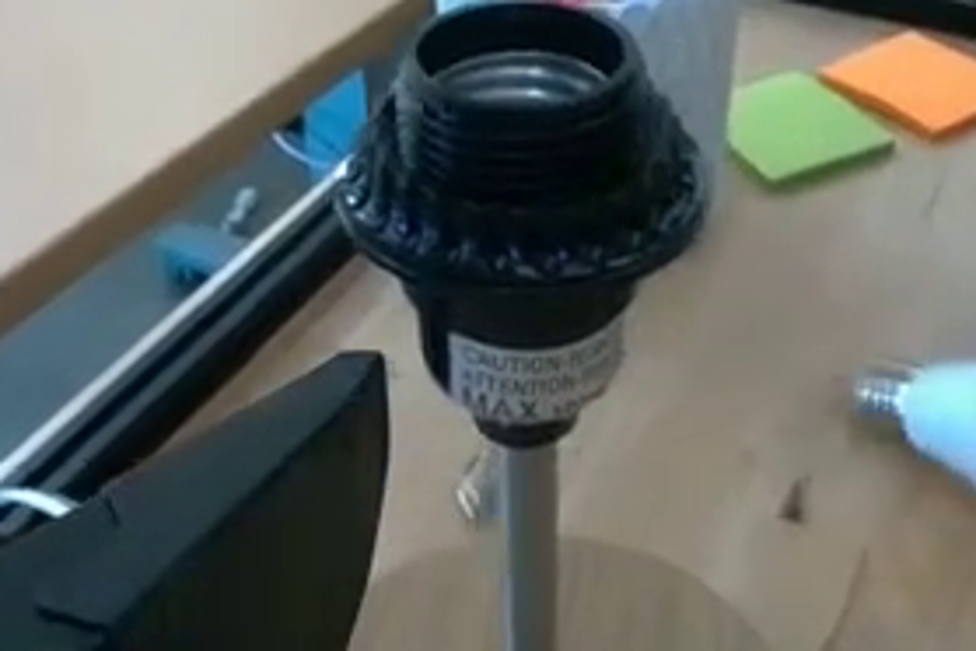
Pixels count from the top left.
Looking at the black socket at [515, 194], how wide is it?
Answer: Roughly 4.2 cm.
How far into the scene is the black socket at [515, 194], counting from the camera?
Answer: The depth is 14.5 cm.
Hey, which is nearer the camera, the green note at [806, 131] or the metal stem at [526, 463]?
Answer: I'd say the metal stem.
